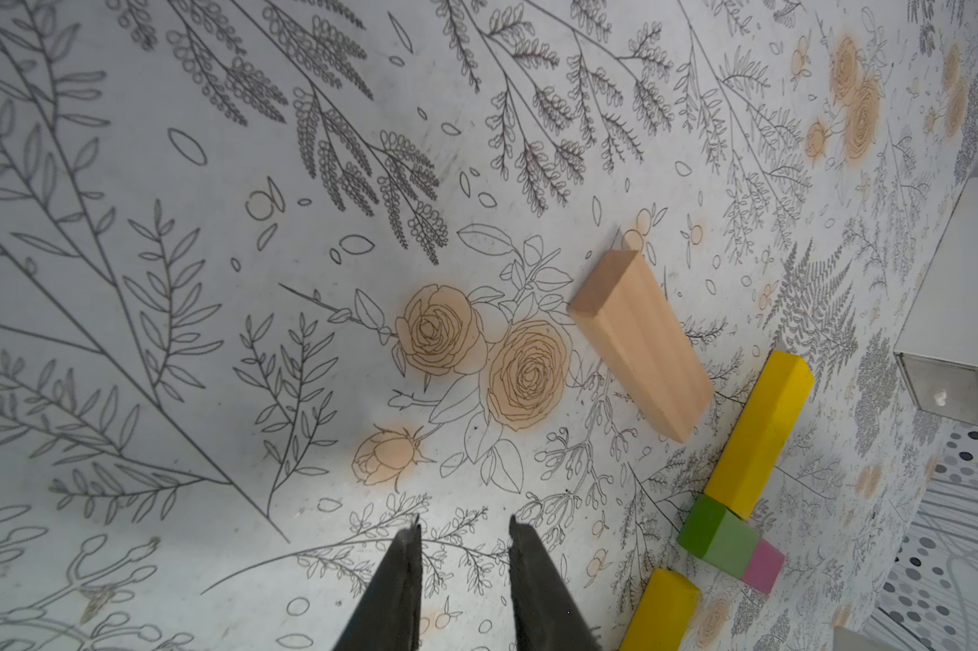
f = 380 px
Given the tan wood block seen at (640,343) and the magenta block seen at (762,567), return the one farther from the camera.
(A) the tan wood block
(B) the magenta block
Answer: (B) the magenta block
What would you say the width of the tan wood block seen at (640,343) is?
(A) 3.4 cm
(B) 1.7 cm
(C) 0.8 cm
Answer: (A) 3.4 cm
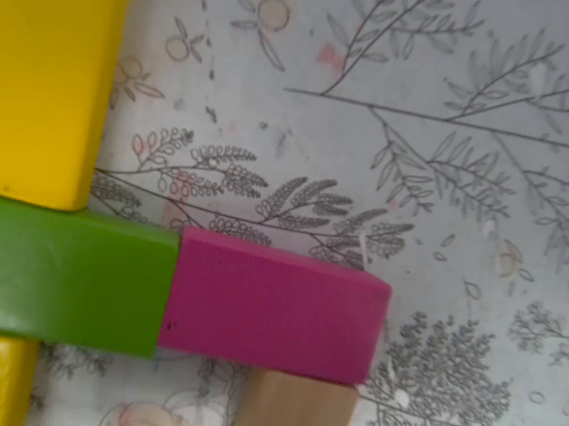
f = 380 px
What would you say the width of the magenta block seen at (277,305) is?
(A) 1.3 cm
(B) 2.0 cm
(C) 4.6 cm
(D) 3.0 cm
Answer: (D) 3.0 cm
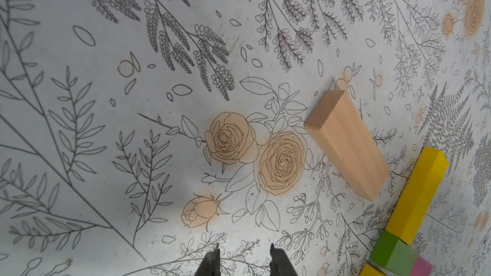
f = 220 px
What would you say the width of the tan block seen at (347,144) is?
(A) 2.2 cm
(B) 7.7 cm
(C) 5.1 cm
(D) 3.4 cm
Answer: (D) 3.4 cm
